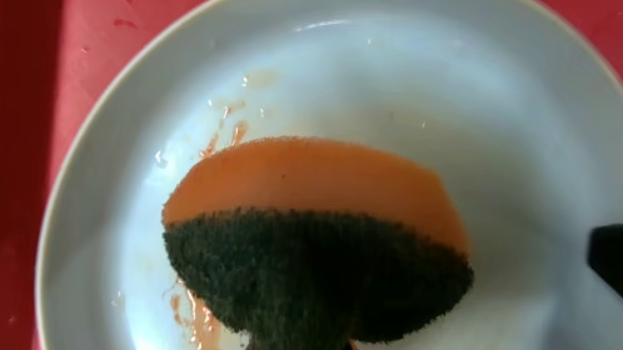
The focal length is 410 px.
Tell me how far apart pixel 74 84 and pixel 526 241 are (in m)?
0.16

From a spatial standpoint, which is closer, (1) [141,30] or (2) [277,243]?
(2) [277,243]

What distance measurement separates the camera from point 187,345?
13.0cm

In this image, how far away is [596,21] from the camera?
5.59 inches

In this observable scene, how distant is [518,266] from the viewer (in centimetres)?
14.4

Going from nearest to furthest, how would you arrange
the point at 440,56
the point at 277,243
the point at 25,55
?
1. the point at 277,243
2. the point at 25,55
3. the point at 440,56

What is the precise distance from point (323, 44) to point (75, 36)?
0.07 meters

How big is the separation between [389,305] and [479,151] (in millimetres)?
84

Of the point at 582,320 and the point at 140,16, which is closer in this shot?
the point at 140,16

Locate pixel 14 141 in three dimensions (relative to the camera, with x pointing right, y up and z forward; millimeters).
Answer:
(-82, 9, 110)

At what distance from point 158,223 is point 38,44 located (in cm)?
6.0

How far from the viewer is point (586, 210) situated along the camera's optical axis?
14.0cm

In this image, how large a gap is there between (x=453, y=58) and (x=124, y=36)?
101 millimetres

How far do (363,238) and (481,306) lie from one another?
0.10 m

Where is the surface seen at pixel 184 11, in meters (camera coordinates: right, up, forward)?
(-0.037, 0.048, 0.121)

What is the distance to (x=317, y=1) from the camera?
12.5 cm

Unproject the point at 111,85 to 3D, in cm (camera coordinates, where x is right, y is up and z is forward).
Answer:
(-5.8, 2.6, 11.7)

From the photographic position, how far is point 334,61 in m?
0.13

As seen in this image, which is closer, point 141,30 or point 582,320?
point 141,30

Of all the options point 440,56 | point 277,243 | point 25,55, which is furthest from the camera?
point 440,56

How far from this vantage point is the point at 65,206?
117 millimetres

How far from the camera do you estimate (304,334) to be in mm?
67

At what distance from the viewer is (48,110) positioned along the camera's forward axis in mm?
116
